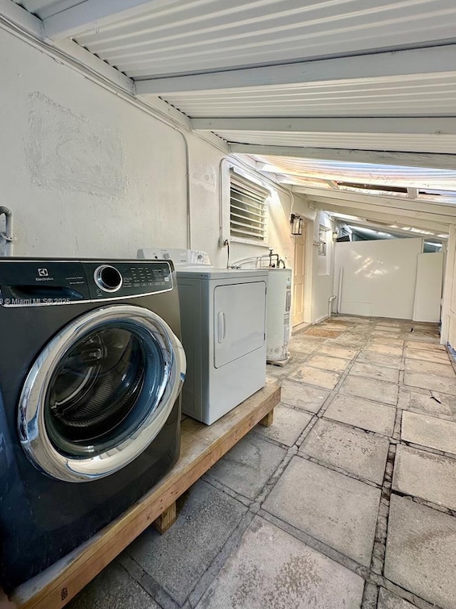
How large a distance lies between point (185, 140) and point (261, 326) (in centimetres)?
182

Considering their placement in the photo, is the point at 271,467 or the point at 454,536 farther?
the point at 271,467

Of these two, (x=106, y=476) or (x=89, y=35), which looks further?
(x=89, y=35)

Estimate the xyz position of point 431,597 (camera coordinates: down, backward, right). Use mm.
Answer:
(1160, -1115, 806)

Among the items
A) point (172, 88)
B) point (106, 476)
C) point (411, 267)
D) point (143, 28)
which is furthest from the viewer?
point (411, 267)

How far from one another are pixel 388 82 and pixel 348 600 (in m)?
2.33

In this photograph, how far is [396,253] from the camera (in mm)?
6706

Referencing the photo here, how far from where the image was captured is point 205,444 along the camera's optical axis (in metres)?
1.51

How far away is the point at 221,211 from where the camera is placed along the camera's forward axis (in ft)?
10.1

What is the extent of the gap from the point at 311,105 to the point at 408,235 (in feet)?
22.3

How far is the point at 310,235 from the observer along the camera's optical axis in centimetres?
590

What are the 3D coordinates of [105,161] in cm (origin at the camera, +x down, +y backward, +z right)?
(-97, -184, -84)

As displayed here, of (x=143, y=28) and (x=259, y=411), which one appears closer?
(x=143, y=28)

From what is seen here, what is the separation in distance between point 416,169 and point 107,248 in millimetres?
2784

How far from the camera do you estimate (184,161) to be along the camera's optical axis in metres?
2.50

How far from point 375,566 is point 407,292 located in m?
6.69

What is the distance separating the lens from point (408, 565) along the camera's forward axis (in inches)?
48.7

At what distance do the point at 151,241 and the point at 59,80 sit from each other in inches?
43.2

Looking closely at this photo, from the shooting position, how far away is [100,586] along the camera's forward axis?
44.7 inches

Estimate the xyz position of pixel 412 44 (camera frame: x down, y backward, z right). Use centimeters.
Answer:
(-113, -120, 80)

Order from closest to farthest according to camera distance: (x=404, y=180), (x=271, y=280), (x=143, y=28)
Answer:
(x=143, y=28), (x=404, y=180), (x=271, y=280)

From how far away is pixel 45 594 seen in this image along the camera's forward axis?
2.82 ft

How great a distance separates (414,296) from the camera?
6566mm
